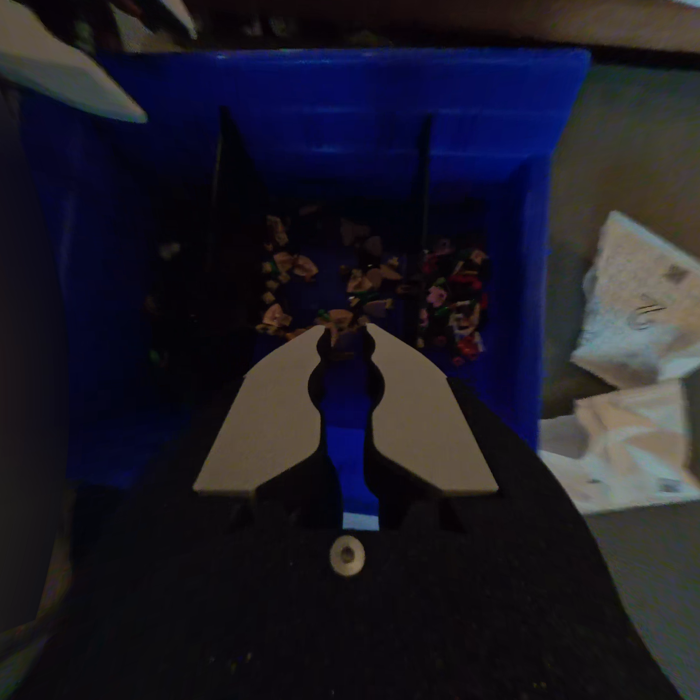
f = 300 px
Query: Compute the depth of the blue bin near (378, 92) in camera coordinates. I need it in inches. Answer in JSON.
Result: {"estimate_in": 6.1}
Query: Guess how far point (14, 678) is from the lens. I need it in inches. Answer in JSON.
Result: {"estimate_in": 7.3}
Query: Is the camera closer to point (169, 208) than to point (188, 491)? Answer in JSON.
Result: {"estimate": false}
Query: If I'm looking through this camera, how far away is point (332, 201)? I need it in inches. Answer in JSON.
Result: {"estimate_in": 9.3}
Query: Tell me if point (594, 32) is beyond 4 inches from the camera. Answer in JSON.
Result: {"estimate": true}
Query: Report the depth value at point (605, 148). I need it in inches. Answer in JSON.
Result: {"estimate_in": 8.9}
